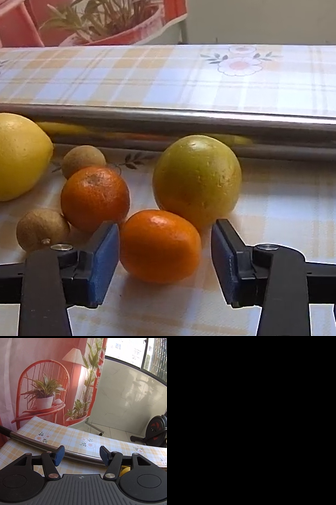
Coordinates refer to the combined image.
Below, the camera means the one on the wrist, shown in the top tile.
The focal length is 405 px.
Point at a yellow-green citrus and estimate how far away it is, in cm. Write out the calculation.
Pixel: (198, 181)
Edges: (159, 157), (237, 201)
Size in the image = sqrt((237 - 159)^2 + (201 - 157)^2) = 90 px
Real size ≈ 4.4 cm
Distance from the camera = focal length * real size / size in the image = 405 * 4.4 / 90 = 19.8 cm
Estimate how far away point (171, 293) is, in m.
0.182
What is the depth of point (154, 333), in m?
0.165
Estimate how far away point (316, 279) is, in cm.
8.4
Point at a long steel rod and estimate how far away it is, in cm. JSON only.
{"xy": [184, 124], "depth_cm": 24.1}
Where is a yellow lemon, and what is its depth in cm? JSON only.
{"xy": [4, 157], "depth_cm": 22.1}
